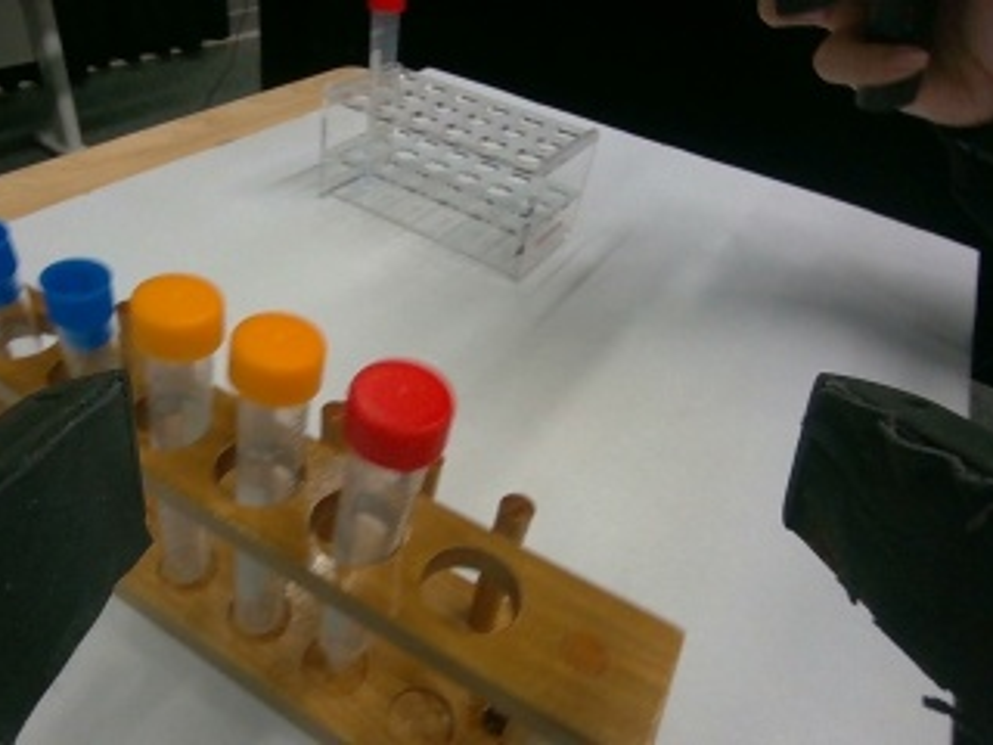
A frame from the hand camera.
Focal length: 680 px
If x were measured leftward from the right edge, which of the blue cap at pixel (79, 277) and the image centre would have the higher x, the centre or the object? Answer: the object
From which side should air be blown at the blue cap at pixel (79, 277) to move it away from the photo's middle, left or right? Answer: right
